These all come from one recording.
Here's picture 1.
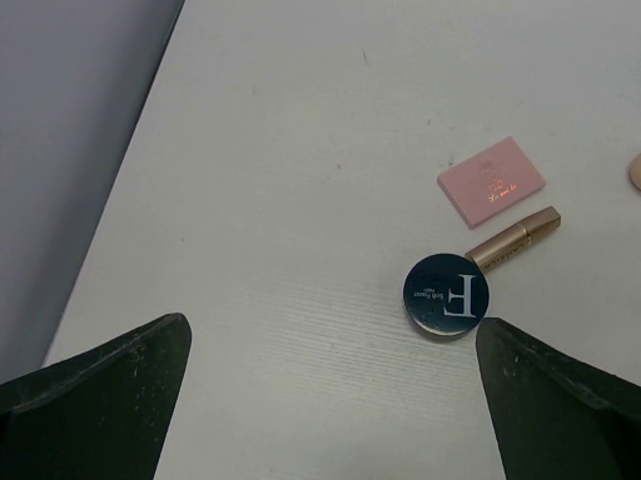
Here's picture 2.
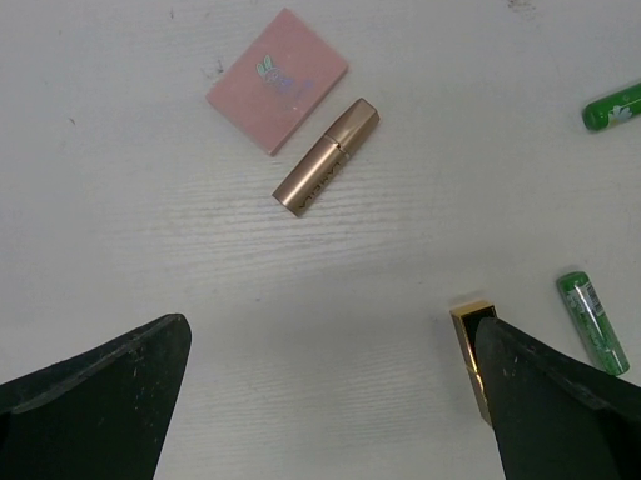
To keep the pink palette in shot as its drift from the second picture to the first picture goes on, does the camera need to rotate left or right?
Right.
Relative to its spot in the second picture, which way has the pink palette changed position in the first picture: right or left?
Right.
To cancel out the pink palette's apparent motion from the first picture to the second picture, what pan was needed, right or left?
Left.
